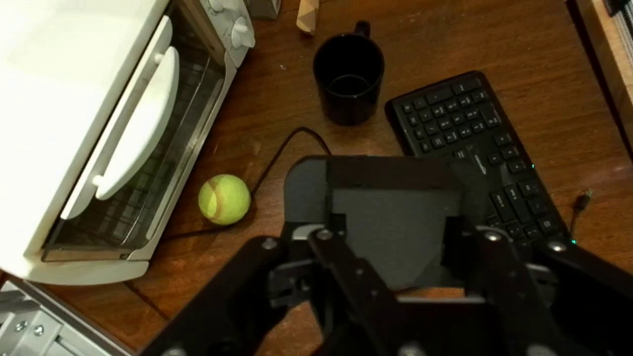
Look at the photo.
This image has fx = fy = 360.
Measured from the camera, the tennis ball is 43.3 centimetres away.
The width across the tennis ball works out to 6.3 centimetres.
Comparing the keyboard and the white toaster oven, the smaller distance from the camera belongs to the white toaster oven.
